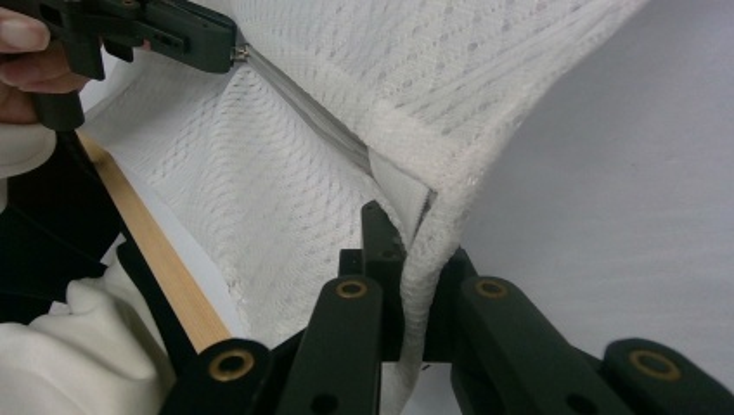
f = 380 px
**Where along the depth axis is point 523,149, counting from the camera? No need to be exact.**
approximately 11 centimetres

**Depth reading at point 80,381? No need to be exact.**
approximately 22 centimetres

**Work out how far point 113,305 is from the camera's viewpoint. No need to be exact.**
approximately 29 centimetres

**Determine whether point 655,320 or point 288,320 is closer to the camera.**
point 655,320

